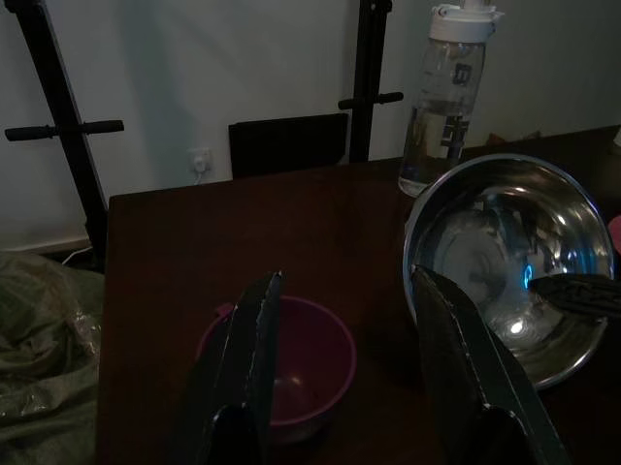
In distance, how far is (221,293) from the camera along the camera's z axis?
1.215 ft

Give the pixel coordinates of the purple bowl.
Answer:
(286, 363)

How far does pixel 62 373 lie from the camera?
0.665 m

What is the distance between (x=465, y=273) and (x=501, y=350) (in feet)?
0.860

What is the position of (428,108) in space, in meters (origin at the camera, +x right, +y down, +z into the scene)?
(0.139, -0.150, 0.476)

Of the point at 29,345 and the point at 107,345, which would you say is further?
the point at 29,345

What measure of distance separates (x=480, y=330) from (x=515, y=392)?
14mm

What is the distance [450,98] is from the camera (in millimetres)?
451

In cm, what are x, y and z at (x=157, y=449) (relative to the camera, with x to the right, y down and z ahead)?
(-10.0, 14.0, 25.5)

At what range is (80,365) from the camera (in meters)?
0.680

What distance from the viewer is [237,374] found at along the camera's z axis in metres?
0.071

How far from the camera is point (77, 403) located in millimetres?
624

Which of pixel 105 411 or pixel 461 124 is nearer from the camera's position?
pixel 105 411

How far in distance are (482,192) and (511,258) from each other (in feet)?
0.200

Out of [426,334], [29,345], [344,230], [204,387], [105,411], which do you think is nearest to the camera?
[204,387]

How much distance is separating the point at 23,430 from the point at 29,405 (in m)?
0.036

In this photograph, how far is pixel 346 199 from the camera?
1.713 ft

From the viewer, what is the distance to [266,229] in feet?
1.511
